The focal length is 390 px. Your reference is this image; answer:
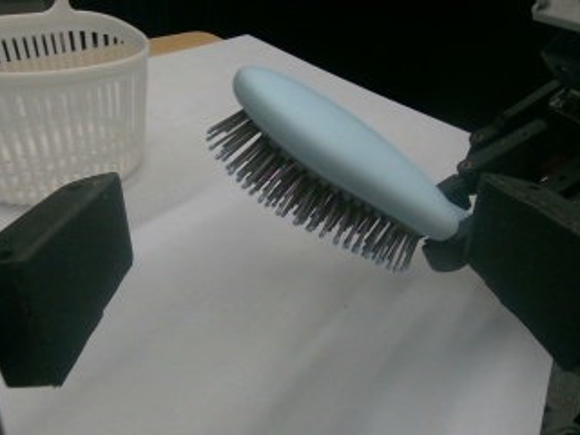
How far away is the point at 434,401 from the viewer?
8.48 inches

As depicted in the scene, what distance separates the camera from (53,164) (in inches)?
9.45

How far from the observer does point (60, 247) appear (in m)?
0.068

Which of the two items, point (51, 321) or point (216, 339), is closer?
point (51, 321)

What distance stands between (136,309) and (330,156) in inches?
5.83

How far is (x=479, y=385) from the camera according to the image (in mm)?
229

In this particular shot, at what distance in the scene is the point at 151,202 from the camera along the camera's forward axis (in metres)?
0.287

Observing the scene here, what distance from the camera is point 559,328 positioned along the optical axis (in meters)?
0.073

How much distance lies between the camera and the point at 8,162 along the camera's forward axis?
0.231m

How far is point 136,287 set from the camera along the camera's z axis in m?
0.229

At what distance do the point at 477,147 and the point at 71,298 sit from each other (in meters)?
0.223

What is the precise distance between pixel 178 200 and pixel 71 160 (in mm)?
77

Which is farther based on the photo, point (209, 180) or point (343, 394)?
point (209, 180)

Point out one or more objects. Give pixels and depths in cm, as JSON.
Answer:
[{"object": "basket", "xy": [31, 100], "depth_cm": 20.8}]

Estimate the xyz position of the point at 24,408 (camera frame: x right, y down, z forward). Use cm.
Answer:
(-11.8, 8.5, 16.9)

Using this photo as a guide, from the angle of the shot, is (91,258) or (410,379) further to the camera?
(410,379)

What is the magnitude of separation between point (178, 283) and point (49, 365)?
176mm

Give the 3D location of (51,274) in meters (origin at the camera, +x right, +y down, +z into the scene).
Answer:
(-0.040, 0.010, 0.065)
